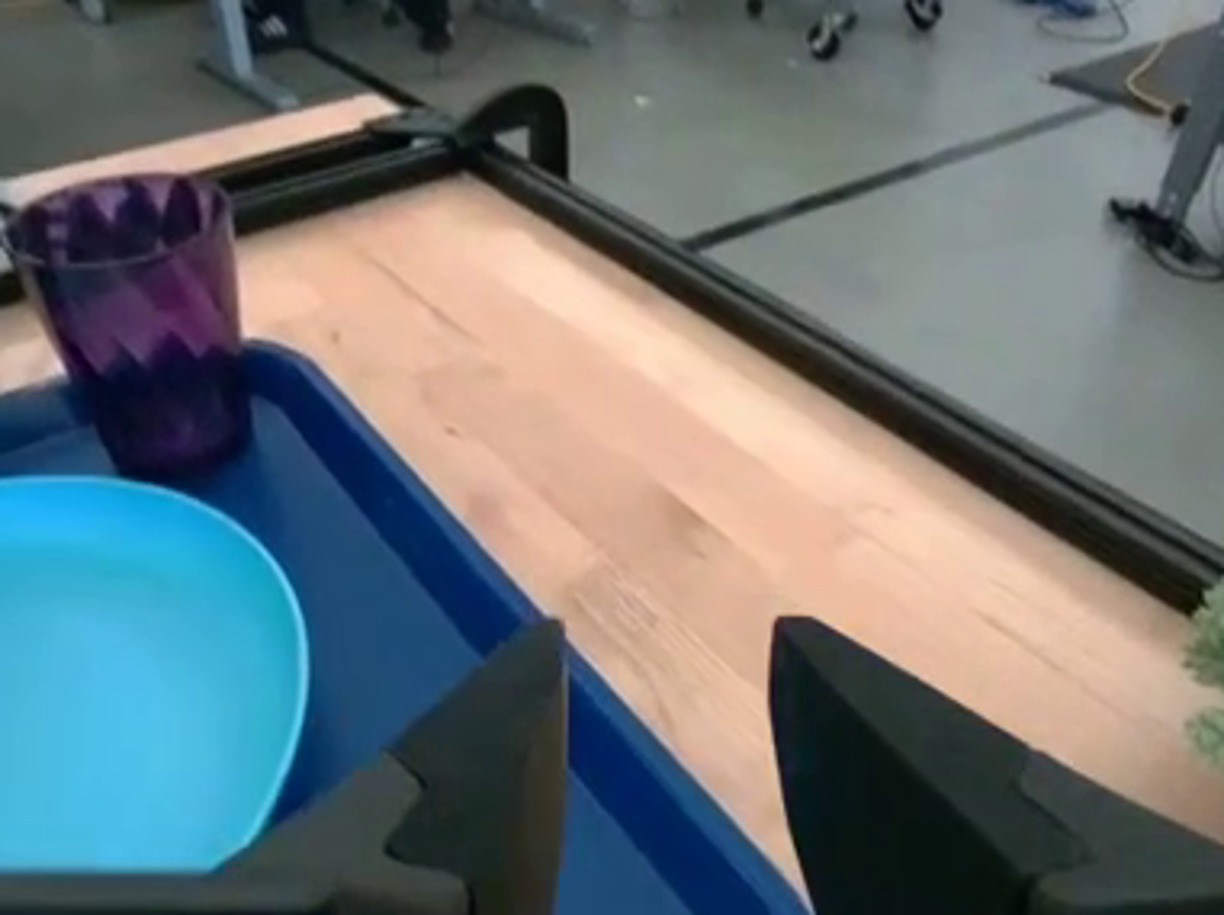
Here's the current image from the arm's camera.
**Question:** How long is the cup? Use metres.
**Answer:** 0.131

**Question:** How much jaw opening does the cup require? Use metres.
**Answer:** 0.070

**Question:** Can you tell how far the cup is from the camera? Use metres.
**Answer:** 0.416

